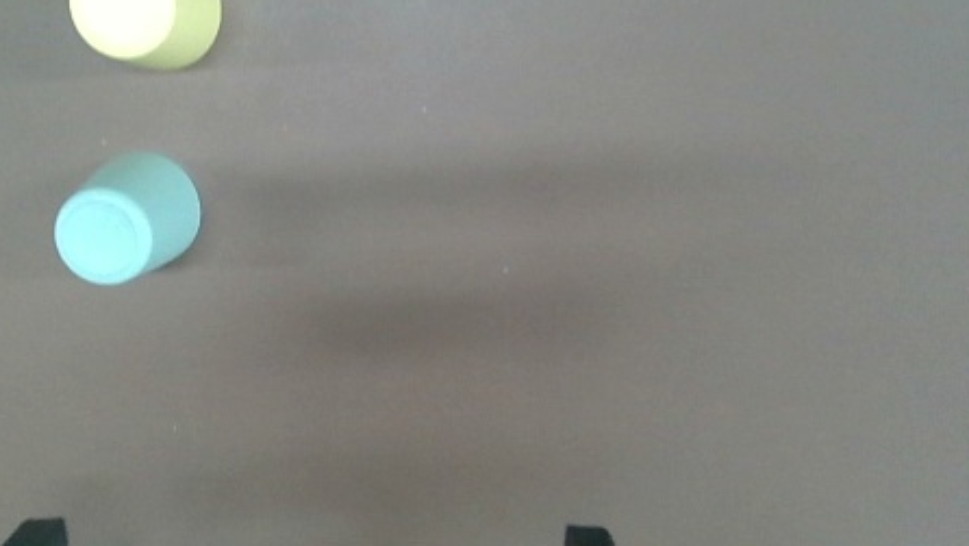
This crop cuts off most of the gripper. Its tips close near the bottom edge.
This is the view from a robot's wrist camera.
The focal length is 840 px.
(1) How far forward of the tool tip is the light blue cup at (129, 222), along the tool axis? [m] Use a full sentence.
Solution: The axial distance from the jaws to the light blue cup at (129, 222) is 0.314 meters.
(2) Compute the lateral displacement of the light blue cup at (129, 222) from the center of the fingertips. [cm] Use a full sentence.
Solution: The TCP must translate sideways to align with the light blue cup at (129, 222), by 12.6 centimeters to the left.
